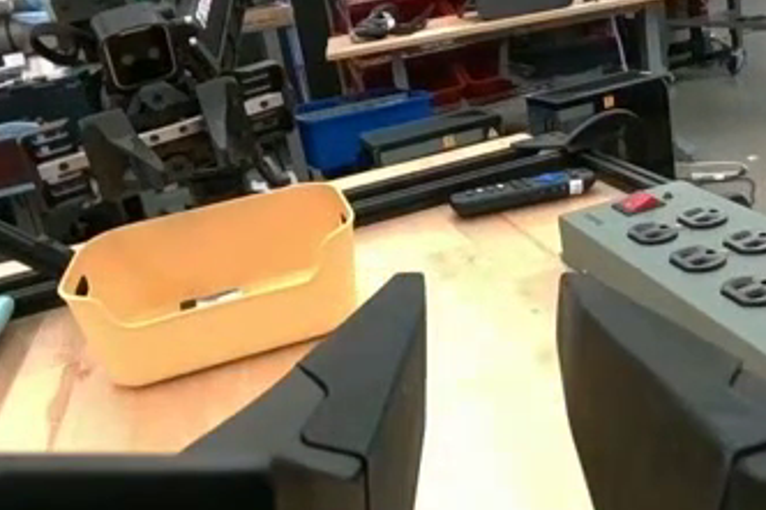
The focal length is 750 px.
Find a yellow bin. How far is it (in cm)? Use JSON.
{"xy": [155, 273], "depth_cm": 60.0}
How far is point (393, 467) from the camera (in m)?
0.070
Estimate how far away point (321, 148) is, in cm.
272.2
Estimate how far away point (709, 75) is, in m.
4.256
